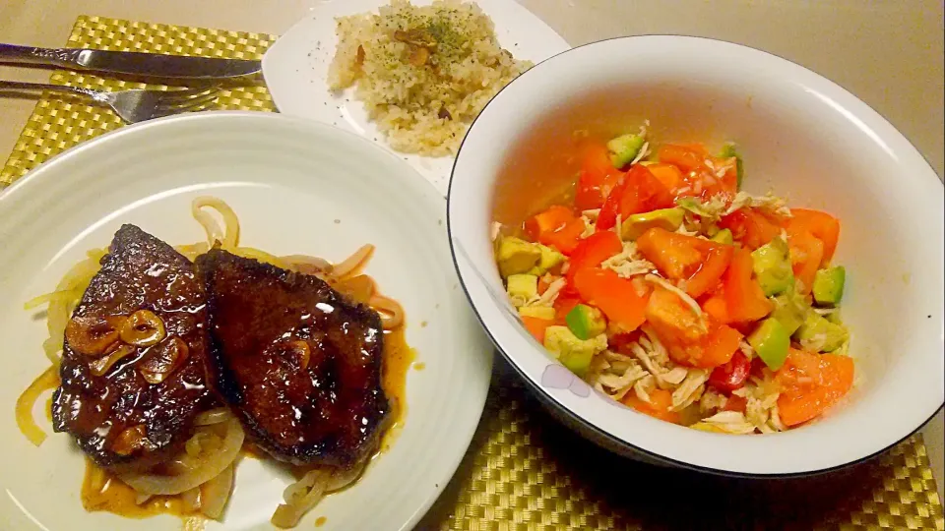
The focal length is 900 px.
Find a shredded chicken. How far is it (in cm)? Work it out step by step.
Pixel: (726, 423)
Endpoints: (694, 424), (753, 425)
Span in the image = sqrt((753 - 694)^2 + (425 - 424)^2) = 59 px
Real span: about 2.7 cm
Depth = focal length * real span / span in the image = 900 * 2.7 / 59 = 41.2 cm
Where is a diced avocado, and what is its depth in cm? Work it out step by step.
Pixel: (573, 348)
Endpoints: (544, 338), (602, 351)
Span in the image = sqrt((602 - 544)^2 + (351 - 338)^2) = 59 px
Real span: about 2.6 cm
Depth = focal length * real span / span in the image = 900 * 2.6 / 59 = 39.7 cm
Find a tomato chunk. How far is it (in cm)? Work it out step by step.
Pixel: (685, 259)
Endpoints: (637, 239), (723, 273)
Span in the image = sqrt((723 - 637)^2 + (273 - 239)^2) = 92 px
Real span: about 4.2 cm
Depth = focal length * real span / span in the image = 900 * 4.2 / 92 = 41.1 cm
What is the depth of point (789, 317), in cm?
41.3
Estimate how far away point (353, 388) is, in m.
0.437
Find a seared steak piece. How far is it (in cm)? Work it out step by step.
Pixel: (135, 355)
Endpoints: (117, 467), (151, 235)
Span in the image = sqrt((151 - 117)^2 + (467 - 235)^2) = 234 px
Real span: about 11.4 cm
Depth = focal length * real span / span in the image = 900 * 11.4 / 234 = 43.8 cm
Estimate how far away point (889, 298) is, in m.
0.403
